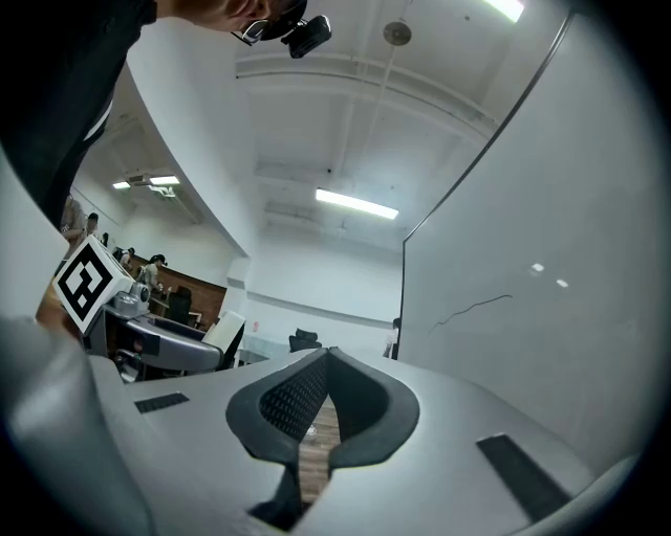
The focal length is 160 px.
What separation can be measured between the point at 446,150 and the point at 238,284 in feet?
13.911

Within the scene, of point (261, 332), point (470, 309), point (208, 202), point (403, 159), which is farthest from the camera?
point (261, 332)

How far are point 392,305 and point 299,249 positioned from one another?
237.1 centimetres

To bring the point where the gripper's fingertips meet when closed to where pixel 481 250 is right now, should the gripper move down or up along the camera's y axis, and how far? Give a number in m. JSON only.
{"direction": "up", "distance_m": 0.094}

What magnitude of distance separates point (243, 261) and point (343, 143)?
277.0cm

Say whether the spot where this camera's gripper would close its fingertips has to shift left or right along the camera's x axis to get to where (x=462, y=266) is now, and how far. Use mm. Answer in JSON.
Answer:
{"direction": "right", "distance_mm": 403}

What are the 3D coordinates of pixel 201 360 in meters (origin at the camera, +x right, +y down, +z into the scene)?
(-0.127, 0.091, 0.109)

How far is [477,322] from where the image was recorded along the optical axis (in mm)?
309

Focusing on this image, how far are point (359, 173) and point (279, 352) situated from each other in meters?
3.126

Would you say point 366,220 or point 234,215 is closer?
point 234,215

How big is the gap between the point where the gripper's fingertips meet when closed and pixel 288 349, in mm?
2538

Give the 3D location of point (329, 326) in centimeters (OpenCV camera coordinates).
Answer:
(-12.0, 119.3, 297.4)

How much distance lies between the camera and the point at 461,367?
308 millimetres

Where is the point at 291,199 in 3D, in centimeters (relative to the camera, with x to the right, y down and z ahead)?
(-90.7, -137.0, 305.6)

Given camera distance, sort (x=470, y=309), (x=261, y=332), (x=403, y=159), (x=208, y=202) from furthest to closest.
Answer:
(x=261, y=332) → (x=403, y=159) → (x=208, y=202) → (x=470, y=309)

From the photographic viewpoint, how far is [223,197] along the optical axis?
6.149 feet

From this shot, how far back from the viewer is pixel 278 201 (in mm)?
3166

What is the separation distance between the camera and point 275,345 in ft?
7.158

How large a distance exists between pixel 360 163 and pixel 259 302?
3112 mm

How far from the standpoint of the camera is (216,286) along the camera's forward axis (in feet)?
9.344

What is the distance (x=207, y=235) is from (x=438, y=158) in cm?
493.4

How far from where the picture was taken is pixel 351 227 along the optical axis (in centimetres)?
338.0

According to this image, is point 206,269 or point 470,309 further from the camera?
point 206,269

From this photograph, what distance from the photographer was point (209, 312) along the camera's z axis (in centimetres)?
263.9

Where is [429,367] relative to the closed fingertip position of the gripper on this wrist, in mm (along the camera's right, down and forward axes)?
(323, 295, 326)

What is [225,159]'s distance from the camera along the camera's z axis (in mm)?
1655

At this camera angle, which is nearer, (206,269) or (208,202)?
(208,202)
